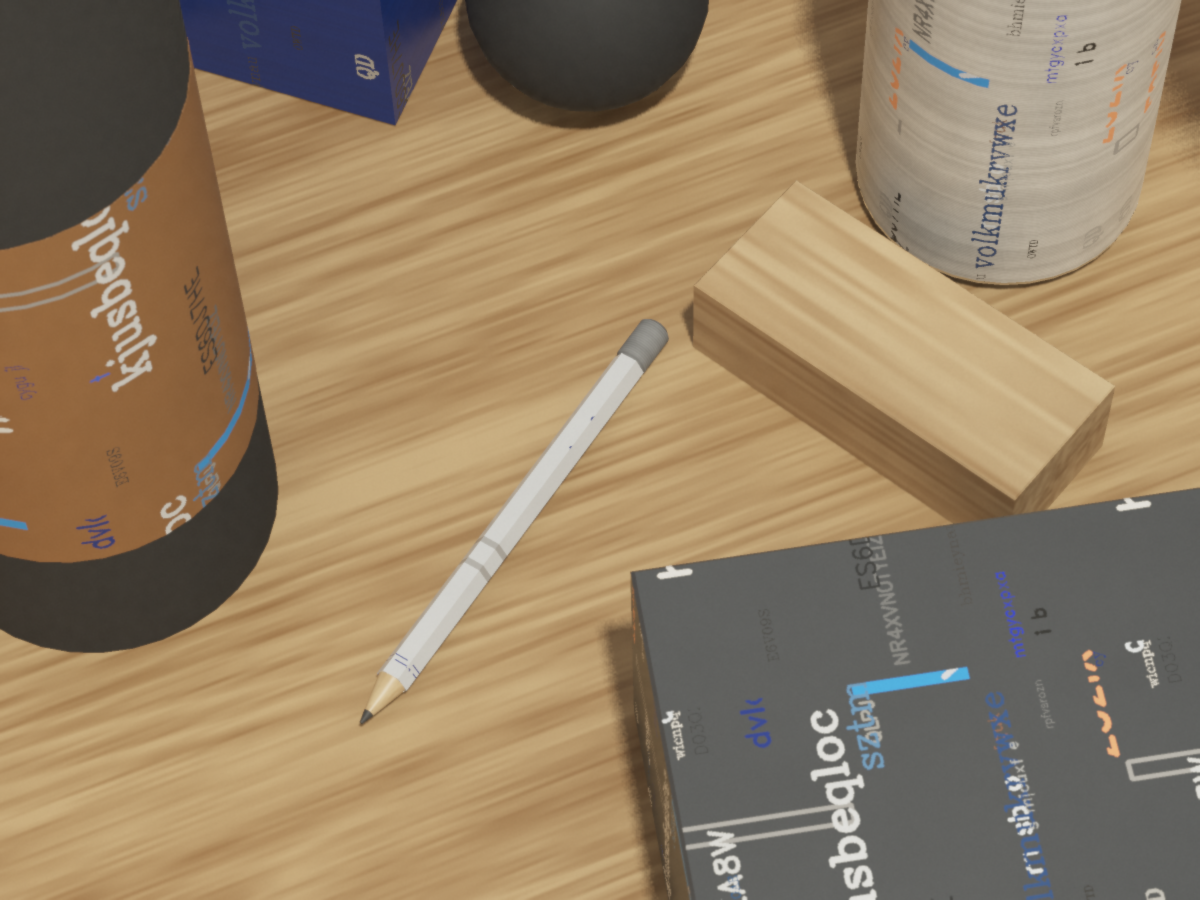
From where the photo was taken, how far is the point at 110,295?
586 millimetres

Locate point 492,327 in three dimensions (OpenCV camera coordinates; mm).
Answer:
(-24, -28, 732)

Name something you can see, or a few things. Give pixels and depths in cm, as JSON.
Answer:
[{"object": "pencil", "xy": [516, 515], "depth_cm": 69.8}]

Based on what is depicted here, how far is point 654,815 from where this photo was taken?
0.66m

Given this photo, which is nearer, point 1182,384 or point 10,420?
point 10,420

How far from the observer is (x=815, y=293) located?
704 mm

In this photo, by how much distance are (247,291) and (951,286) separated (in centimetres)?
16.1

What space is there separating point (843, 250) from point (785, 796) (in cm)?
15.4

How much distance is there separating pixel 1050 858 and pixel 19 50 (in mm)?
236

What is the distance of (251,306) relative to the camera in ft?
2.41

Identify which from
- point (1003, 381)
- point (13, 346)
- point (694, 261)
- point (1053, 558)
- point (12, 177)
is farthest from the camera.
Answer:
point (694, 261)

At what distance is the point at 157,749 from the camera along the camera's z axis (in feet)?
2.23

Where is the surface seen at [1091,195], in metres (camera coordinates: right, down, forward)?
(0.108, -0.056, 0.707)

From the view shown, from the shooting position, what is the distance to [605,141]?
0.76m

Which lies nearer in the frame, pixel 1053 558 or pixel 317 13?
pixel 1053 558

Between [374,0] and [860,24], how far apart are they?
0.409ft

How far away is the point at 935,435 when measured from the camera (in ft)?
2.25

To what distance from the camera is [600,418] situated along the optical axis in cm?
71.2
